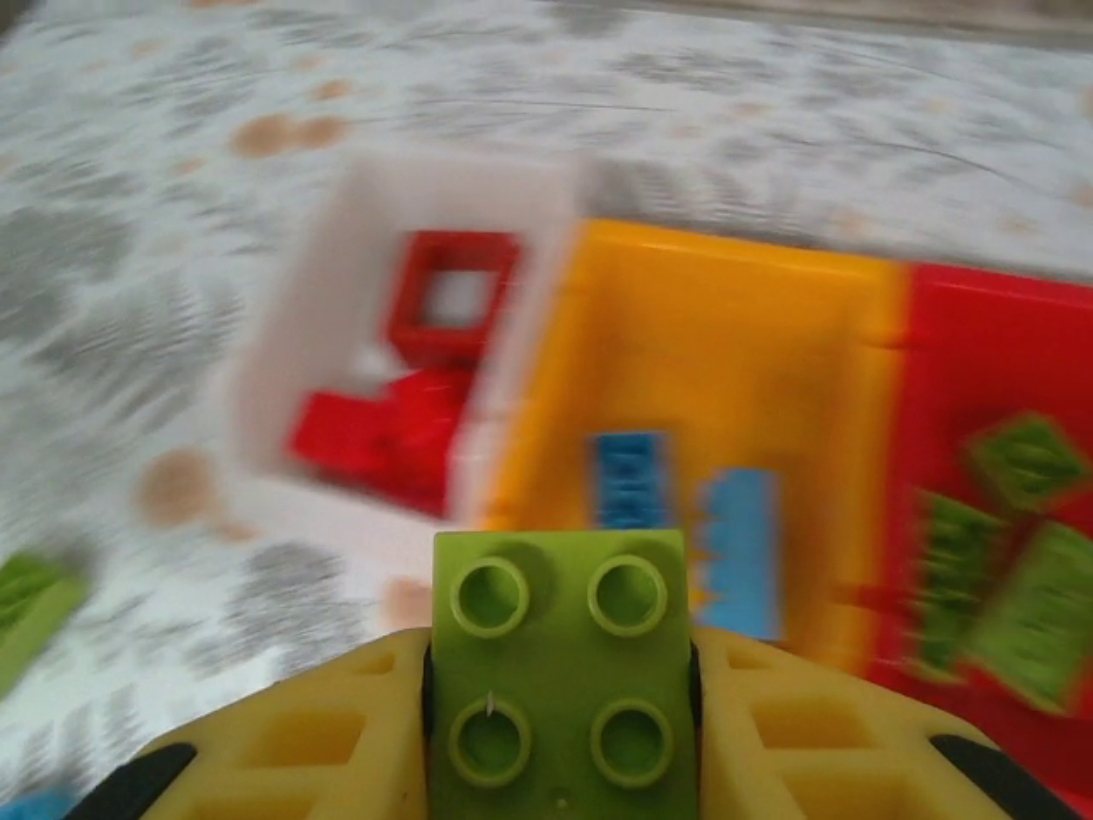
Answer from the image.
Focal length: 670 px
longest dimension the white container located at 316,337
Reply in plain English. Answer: close to 182 millimetres
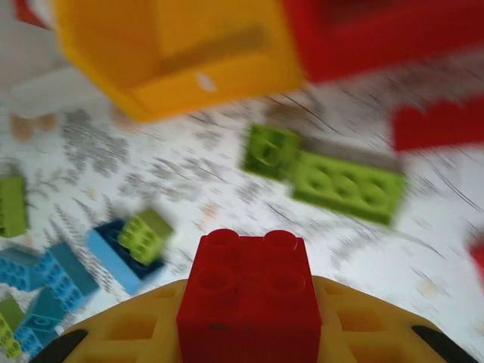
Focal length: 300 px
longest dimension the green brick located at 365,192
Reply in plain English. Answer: close to 61 millimetres
